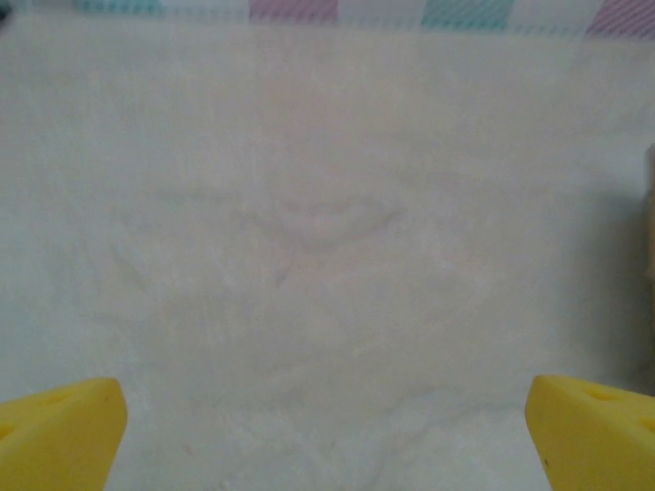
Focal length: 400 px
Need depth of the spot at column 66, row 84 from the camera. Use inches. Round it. approximately 12 inches
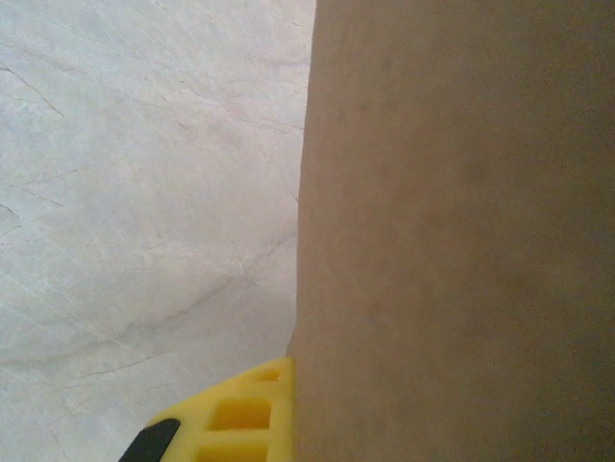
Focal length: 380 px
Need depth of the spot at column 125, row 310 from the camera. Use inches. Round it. approximately 7 inches
